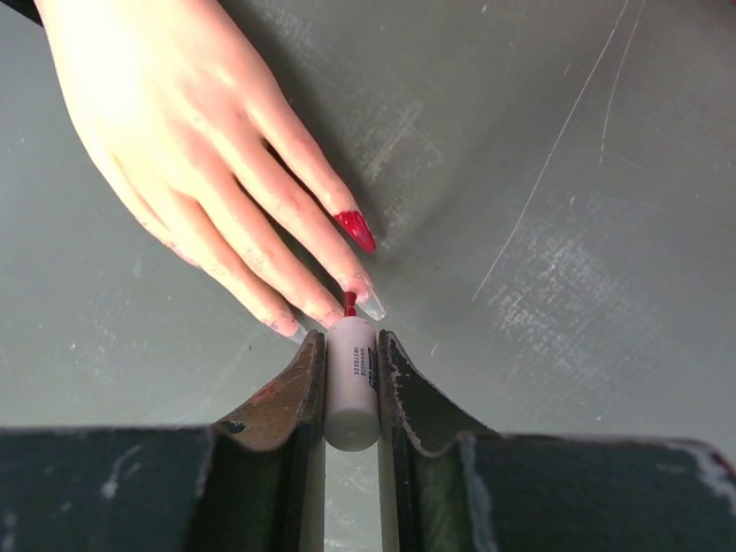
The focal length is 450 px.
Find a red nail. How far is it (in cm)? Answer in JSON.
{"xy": [351, 221], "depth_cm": 17.2}
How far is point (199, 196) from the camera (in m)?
0.167
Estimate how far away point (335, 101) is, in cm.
17.9
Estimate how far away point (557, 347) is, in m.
0.192
